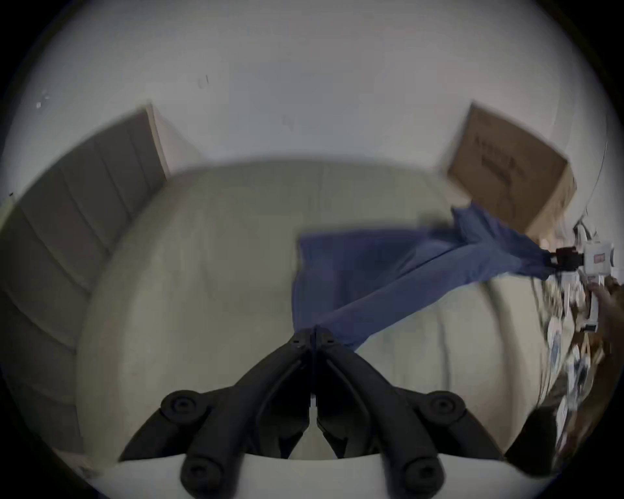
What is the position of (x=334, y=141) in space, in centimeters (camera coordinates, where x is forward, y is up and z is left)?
(71.7, 47.8, -9.7)

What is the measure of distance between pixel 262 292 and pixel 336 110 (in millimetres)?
733

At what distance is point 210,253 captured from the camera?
339 mm

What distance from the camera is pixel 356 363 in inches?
2.77

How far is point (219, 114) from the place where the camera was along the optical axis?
54.6 cm

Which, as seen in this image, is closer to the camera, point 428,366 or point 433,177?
point 428,366

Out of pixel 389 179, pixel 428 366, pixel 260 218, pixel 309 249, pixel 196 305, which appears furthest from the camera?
pixel 389 179

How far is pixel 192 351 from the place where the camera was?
8.49 inches

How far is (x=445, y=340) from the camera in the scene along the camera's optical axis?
0.244m

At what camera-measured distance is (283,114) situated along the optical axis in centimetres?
59.8

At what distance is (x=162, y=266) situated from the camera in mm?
308

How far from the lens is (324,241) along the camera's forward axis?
0.370 meters

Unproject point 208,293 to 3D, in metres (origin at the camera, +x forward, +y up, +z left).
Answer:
(0.283, -0.074, 0.179)

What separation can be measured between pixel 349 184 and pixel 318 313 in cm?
41.6

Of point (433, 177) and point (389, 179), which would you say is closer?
point (389, 179)

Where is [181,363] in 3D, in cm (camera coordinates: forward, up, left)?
(20.0, -17.3, 19.9)

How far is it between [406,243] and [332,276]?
7.63 inches

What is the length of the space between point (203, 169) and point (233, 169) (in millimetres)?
145

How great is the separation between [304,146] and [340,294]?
680 millimetres

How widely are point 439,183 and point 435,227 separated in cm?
38.0

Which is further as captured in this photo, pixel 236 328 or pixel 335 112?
pixel 335 112

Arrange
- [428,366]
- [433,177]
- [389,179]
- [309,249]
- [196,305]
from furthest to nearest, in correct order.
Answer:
[433,177], [389,179], [309,249], [196,305], [428,366]

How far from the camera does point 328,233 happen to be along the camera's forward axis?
1.274 ft
